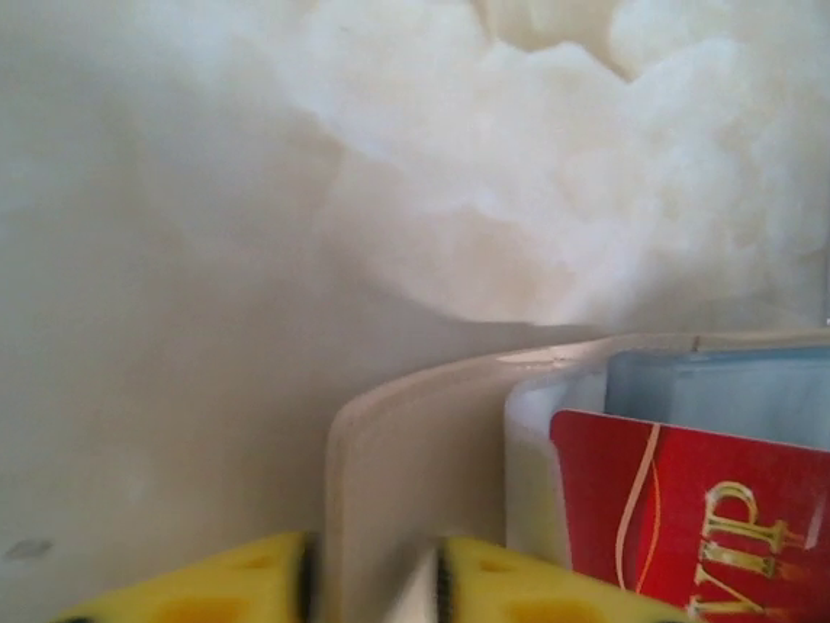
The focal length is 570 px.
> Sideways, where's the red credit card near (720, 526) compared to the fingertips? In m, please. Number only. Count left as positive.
-0.062
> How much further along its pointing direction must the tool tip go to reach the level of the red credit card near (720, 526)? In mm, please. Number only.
9
